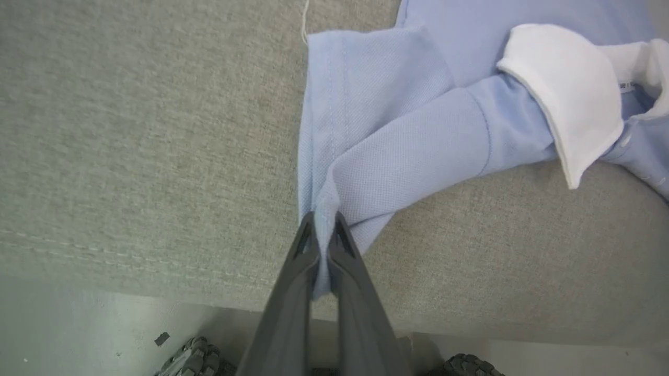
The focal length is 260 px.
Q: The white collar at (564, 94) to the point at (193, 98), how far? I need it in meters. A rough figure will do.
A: 0.20 m
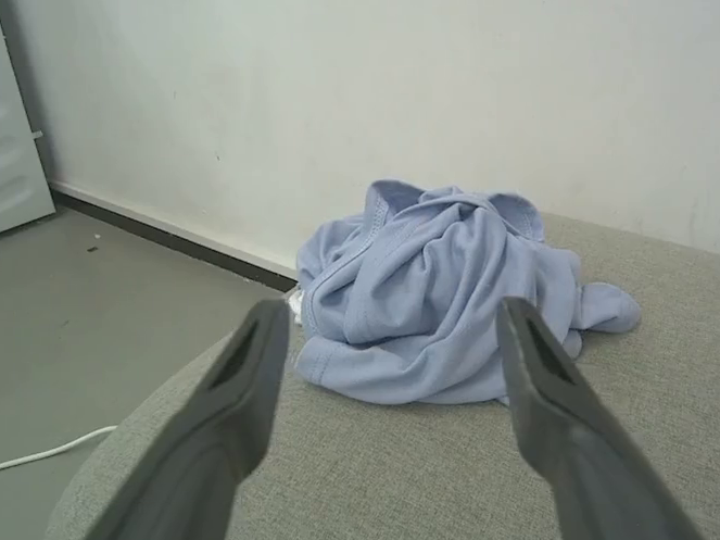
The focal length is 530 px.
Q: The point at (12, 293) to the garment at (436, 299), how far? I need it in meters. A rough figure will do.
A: 1.21 m
